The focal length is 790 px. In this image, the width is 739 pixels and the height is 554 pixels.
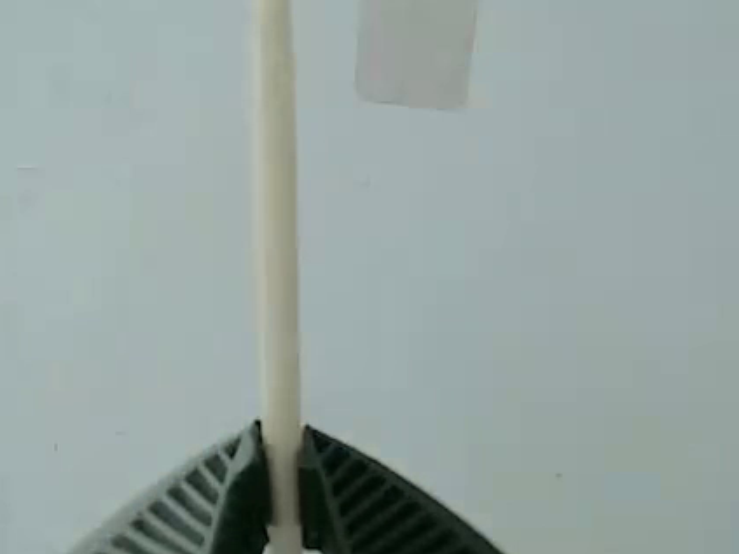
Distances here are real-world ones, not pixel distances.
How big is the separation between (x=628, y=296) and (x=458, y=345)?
0.10 metres

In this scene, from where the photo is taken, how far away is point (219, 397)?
0.39m

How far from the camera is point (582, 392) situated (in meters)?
0.44

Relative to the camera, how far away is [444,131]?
38.1cm

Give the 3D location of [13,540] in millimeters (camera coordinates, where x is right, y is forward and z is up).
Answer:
(-173, 375, -128)

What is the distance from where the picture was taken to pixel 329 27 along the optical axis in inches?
14.00

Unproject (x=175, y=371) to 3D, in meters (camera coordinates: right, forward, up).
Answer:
(-0.094, 0.379, -0.046)

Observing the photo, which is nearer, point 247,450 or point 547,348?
point 247,450

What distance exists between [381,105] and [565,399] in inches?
7.53

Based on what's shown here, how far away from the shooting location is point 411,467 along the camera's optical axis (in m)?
0.43

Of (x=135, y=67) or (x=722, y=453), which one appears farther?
(x=722, y=453)

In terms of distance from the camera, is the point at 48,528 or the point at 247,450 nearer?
the point at 247,450

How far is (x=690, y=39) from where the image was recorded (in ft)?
1.28

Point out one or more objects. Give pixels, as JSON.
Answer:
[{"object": "chopstick", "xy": [275, 219]}]

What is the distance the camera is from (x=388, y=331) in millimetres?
403

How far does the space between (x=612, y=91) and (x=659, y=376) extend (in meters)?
0.16

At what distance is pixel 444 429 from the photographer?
0.42 meters

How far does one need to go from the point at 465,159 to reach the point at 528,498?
20.0 centimetres
